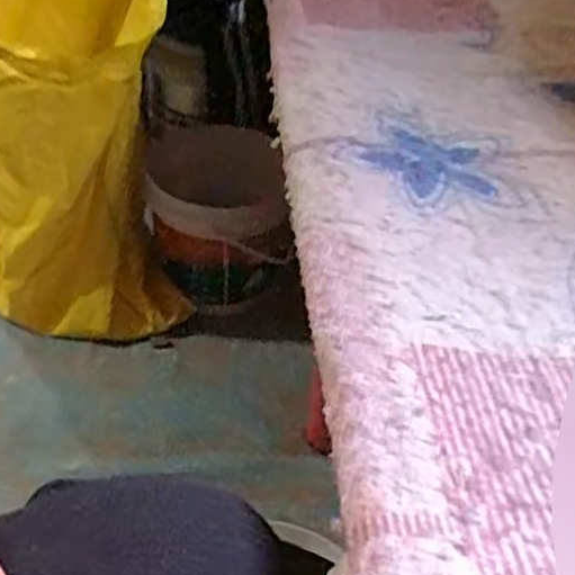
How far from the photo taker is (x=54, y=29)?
96.6 centimetres

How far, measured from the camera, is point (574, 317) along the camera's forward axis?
1.315ft

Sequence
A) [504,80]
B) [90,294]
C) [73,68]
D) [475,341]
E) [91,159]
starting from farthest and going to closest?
[90,294]
[91,159]
[73,68]
[504,80]
[475,341]

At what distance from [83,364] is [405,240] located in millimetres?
679

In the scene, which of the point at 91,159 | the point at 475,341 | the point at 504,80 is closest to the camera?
the point at 475,341

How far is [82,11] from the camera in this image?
970 millimetres

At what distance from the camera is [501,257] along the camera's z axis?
16.88 inches

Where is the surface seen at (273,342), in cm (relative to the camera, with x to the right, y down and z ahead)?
(-1.8, 7.4, 105.2)

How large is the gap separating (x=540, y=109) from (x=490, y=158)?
0.070 meters

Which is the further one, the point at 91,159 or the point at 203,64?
the point at 203,64

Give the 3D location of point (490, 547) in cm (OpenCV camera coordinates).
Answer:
(7.4, 9.5, 28.7)

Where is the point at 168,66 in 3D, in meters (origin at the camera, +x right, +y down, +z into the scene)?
(-0.174, -0.321, 1.151)

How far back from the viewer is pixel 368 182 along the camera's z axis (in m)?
0.471

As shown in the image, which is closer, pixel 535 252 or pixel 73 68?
pixel 535 252

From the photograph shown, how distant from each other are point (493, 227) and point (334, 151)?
4.33 inches

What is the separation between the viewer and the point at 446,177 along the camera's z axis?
49.1cm

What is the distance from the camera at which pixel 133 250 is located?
1056mm

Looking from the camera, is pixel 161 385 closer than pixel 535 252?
No

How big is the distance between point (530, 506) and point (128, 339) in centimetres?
79.8

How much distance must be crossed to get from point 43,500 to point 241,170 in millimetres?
840

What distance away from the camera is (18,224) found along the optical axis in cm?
94.1

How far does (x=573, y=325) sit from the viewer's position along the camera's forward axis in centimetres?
39.8

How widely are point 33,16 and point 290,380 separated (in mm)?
556
